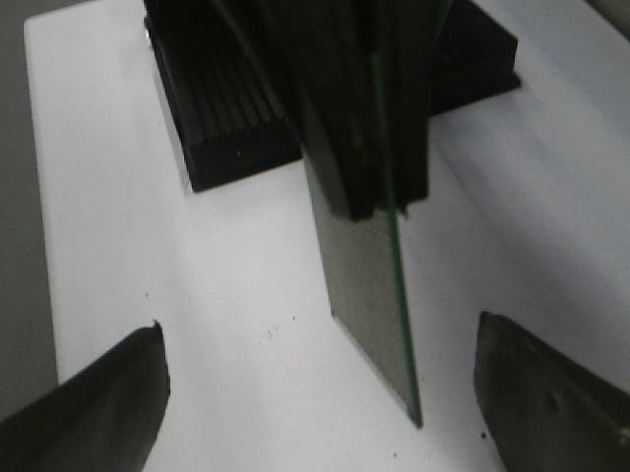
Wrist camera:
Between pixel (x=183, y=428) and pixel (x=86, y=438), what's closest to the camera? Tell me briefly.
Pixel (x=86, y=438) is the nearer one.

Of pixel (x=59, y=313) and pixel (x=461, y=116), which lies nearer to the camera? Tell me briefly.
Pixel (x=59, y=313) is closer to the camera.

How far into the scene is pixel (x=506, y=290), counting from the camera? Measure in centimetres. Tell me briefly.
30.2 centimeters.

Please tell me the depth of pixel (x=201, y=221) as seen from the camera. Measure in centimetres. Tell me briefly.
It's 33.6 centimeters away.

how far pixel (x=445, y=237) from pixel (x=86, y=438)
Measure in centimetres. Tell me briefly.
roughly 27.5 centimeters

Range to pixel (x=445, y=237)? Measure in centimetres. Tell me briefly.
It's about 32.3 centimeters away.

